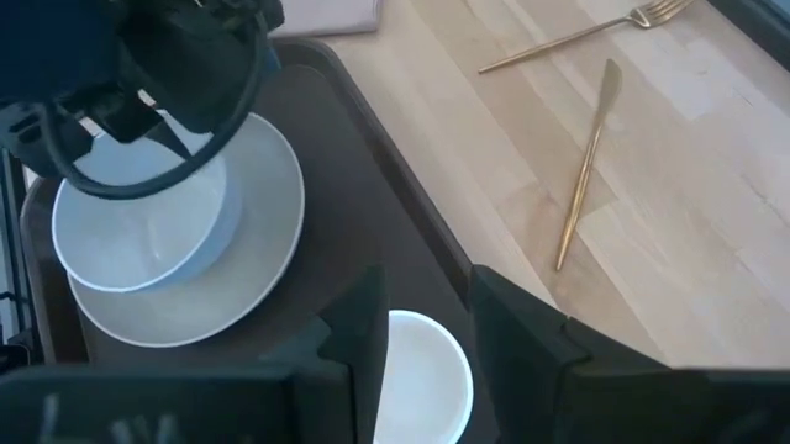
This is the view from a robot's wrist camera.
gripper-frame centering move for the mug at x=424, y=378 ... right: 0.8 centimetres, down: 12.2 centimetres
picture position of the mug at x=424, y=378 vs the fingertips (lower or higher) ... lower
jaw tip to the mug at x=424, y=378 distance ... 16.0 centimetres
